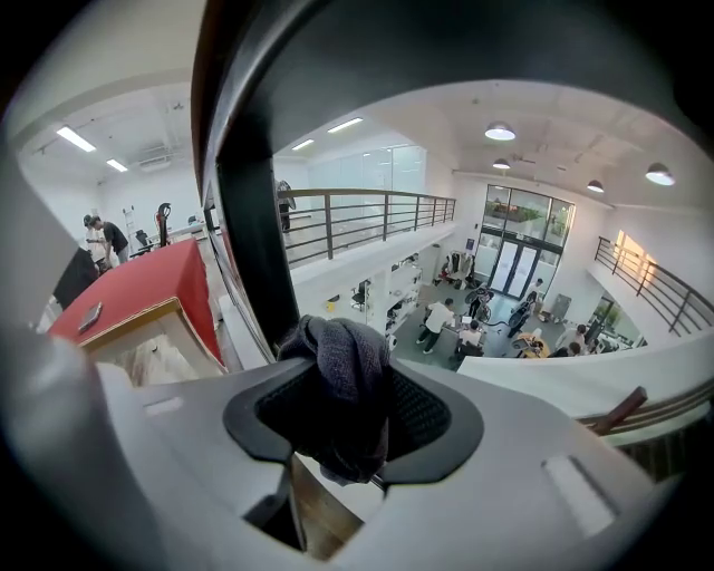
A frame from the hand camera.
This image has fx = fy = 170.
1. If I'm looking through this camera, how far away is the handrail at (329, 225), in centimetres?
Approx. 192.1 centimetres
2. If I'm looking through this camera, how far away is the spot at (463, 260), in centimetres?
Approx. 614.3 centimetres
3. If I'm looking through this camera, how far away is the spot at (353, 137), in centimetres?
Approx. 439.0 centimetres
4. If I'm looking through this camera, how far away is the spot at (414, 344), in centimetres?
Approx. 416.1 centimetres
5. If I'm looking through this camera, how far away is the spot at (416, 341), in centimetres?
Approx. 420.8 centimetres
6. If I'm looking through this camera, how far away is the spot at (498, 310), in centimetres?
Approx. 492.5 centimetres
